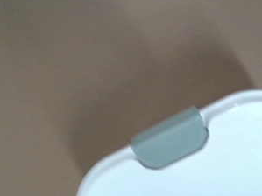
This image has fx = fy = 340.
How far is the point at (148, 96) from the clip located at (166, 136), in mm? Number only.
167
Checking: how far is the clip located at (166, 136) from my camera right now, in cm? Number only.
27.7
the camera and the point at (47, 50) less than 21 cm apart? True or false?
false
